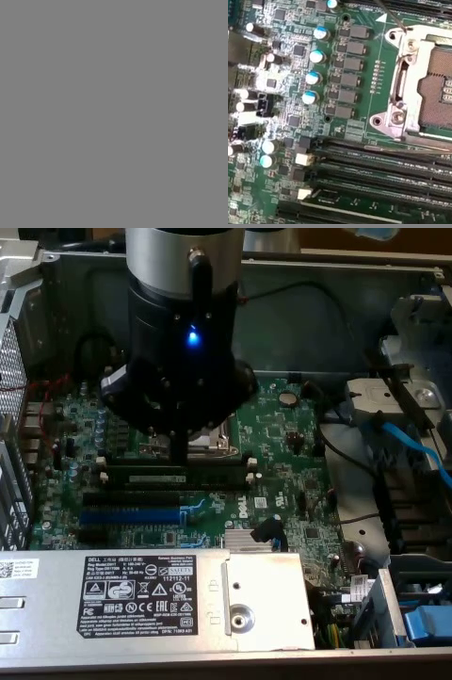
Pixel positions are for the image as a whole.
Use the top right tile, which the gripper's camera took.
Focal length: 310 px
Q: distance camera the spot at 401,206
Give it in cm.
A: around 19 centimetres
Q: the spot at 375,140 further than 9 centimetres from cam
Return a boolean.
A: true
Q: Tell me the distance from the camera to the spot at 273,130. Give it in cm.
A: around 22 centimetres
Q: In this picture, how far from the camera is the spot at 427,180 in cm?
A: around 20 centimetres
